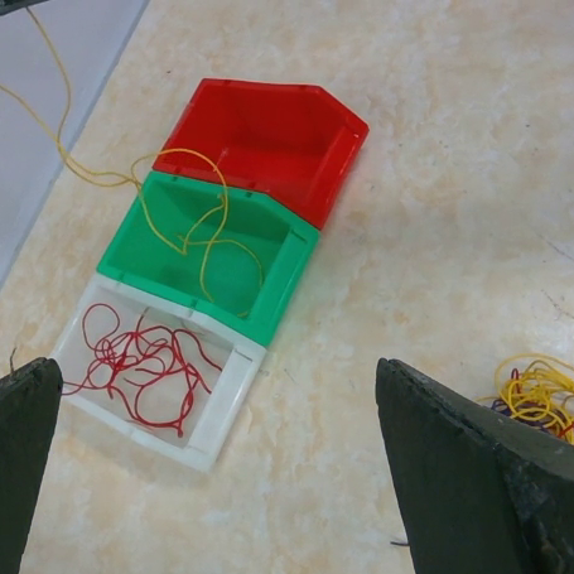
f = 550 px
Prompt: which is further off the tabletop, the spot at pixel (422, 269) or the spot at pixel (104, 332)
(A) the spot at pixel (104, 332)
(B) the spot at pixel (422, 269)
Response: A

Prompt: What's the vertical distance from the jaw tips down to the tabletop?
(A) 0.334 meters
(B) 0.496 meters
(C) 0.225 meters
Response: A

